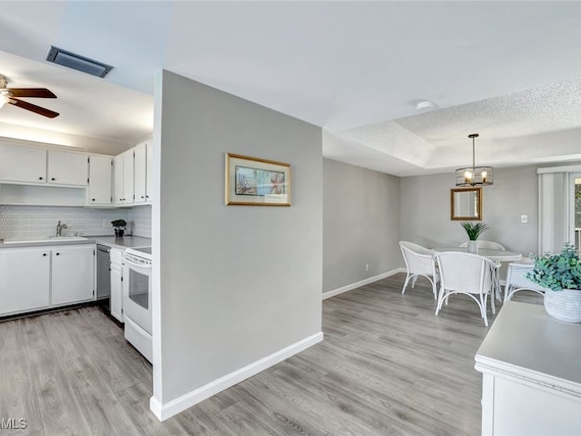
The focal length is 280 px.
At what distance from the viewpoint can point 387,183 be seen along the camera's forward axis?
6.13 meters

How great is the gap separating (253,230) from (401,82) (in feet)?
5.08

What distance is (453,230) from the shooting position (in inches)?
229

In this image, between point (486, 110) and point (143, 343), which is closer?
point (143, 343)

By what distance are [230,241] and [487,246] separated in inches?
188

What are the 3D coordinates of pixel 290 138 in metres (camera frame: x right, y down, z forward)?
(0.00, -0.75, 2.64)

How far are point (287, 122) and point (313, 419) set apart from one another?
7.62 ft

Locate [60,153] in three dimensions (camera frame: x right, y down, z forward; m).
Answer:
(-3.14, -0.88, 3.76)

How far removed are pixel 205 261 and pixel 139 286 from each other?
37.7 inches

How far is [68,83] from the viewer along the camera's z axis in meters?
2.52

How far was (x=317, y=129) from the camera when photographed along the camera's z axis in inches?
115

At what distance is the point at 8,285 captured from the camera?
10.5 feet

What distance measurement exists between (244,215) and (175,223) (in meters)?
0.58

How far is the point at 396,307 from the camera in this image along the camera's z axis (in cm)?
403

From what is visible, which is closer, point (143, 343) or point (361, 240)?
point (143, 343)

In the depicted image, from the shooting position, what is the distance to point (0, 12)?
1.24m

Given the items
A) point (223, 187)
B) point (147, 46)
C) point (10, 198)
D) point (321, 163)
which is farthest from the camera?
point (10, 198)

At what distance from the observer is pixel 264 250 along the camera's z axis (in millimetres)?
2411

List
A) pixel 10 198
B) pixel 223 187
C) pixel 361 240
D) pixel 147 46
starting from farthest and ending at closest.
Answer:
1. pixel 361 240
2. pixel 10 198
3. pixel 223 187
4. pixel 147 46

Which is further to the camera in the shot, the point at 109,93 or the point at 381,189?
the point at 381,189

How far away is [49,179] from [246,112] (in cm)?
323

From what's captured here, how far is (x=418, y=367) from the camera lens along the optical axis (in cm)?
246

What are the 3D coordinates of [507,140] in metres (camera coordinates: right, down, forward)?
(3.46, -1.24, 4.58)
